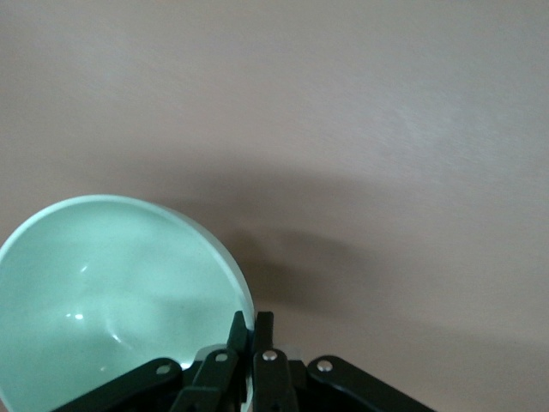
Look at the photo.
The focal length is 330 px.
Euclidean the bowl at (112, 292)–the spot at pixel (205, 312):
2 inches.
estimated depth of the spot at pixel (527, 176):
8 inches.
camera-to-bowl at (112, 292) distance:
7 inches.
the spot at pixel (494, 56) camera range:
8 inches.
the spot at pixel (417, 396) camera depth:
9 inches.
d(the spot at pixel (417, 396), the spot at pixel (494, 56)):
9 inches.
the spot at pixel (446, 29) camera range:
8 inches.
